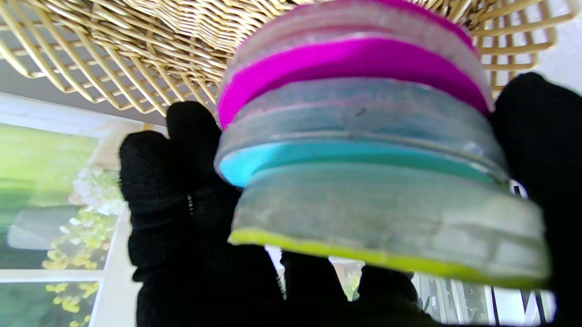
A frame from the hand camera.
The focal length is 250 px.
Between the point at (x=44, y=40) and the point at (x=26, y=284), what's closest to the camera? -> That would be the point at (x=44, y=40).
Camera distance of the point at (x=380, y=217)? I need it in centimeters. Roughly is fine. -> I'd say 5 cm.
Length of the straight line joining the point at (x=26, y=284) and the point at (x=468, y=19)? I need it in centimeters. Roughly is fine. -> ~48 cm
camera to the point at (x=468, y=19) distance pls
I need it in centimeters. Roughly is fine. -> Maybe 15 cm.
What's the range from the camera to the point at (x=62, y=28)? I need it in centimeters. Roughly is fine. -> 15 cm.
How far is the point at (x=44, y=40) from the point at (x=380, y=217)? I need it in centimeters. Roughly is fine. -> Roughly 21 cm.
